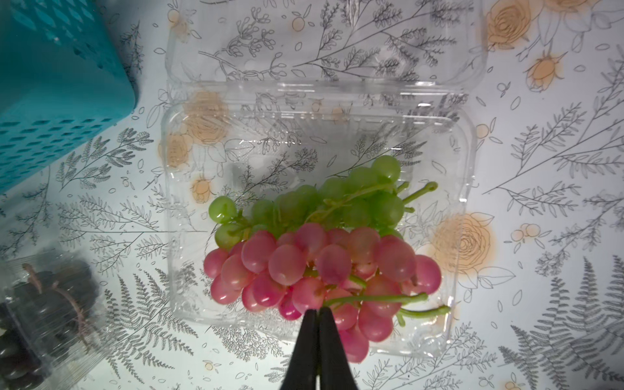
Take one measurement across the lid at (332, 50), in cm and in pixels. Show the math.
Physical span ≈ 23.6 cm
Edges: (166, 50), (486, 50)
Apparent span = 486 − 166 = 320 px
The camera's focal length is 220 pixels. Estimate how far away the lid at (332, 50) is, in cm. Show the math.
Depth = focal length × physical span ÷ apparent span = 220 × 23.6 ÷ 320 = 16.2 cm
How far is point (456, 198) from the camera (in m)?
0.16
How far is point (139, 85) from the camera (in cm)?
18.2
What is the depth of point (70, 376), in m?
0.24
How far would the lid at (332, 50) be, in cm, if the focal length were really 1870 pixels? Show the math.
Depth = focal length × physical span ÷ apparent span = 1870 × 23.6 ÷ 320 = 137.9 cm
